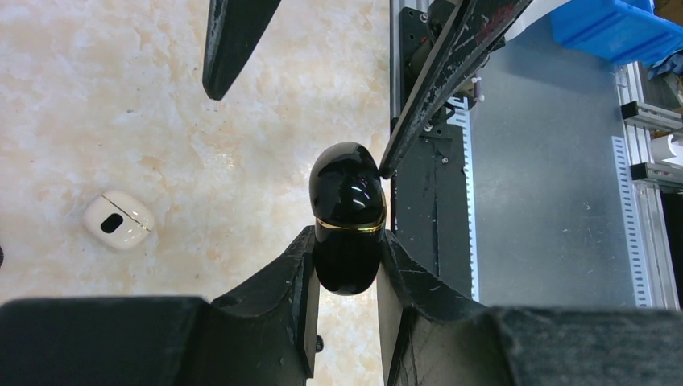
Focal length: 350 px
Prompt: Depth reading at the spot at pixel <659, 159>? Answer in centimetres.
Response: Looks like 70 cm.

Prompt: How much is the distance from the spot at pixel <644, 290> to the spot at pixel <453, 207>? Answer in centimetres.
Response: About 42 cm.

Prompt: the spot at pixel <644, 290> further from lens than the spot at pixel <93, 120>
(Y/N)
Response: Y.

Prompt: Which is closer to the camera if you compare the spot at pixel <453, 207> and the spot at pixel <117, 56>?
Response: The spot at pixel <117, 56> is nearer.

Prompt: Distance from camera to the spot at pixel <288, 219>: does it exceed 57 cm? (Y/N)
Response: N.

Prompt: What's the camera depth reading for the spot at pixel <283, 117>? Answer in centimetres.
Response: I'd say 42 cm.

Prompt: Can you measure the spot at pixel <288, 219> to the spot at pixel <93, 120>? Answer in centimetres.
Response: Just about 22 cm.

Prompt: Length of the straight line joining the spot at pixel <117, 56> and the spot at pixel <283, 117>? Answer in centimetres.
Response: It's about 18 cm.

